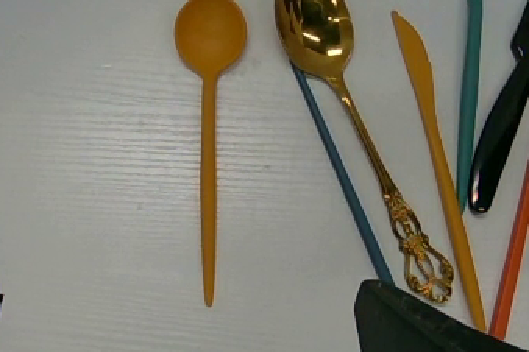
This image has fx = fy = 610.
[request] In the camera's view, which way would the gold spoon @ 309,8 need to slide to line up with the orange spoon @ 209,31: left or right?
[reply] Left
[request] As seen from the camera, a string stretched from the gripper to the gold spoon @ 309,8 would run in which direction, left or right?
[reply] Right
